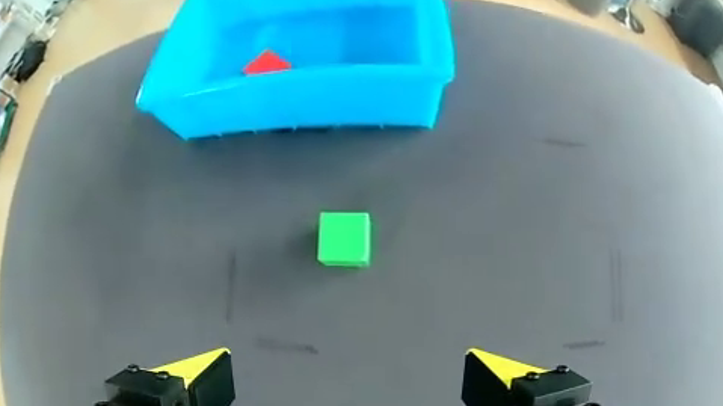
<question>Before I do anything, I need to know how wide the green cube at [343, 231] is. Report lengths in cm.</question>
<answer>3.1</answer>
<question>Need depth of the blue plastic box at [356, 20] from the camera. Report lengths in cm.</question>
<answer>25.7</answer>
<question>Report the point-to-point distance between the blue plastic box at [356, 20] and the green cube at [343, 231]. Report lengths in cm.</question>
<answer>22.1</answer>
